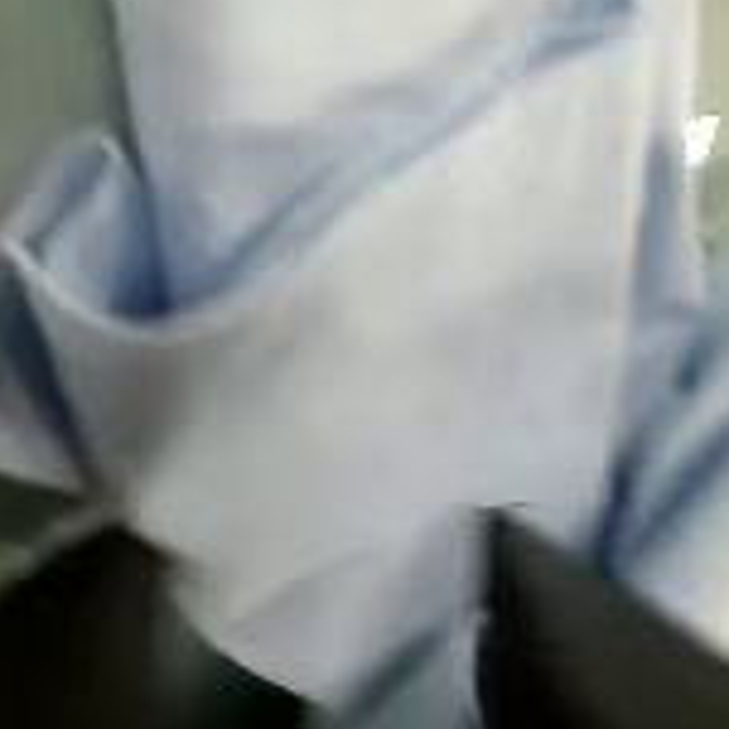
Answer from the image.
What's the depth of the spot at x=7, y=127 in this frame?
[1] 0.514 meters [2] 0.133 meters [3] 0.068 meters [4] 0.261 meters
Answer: 2
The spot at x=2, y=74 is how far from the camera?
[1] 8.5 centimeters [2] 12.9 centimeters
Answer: 2
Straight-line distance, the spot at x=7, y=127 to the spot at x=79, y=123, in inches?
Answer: 0.4 inches
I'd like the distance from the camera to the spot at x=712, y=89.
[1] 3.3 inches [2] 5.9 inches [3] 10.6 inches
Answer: 3
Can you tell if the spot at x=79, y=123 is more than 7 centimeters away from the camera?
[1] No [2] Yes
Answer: 2
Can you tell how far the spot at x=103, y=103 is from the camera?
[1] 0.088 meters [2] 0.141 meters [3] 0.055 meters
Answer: 2
